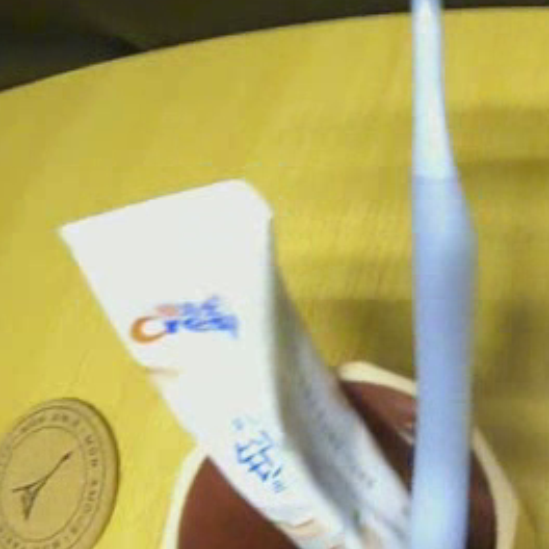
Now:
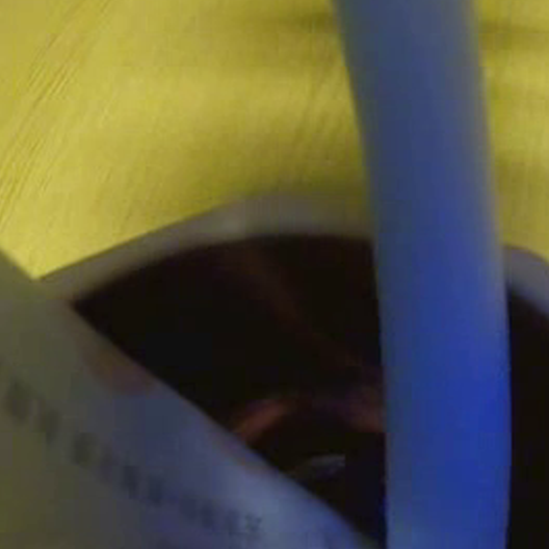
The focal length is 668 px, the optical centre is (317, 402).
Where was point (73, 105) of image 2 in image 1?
[5, 248]
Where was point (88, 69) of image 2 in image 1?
[15, 224]
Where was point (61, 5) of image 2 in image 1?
[10, 175]
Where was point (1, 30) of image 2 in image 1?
out of view
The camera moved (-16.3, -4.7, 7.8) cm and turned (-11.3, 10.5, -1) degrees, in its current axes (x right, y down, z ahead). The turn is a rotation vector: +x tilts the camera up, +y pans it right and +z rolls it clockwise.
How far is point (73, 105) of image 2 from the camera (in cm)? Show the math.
In image 1: (5, 248)
Lens distortion: too large to triangulate
Depth by eye ≈ 23.5 cm
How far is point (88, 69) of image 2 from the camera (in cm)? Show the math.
In image 1: (15, 224)
Lens distortion: too large to triangulate
Depth by eye ≈ 23.7 cm
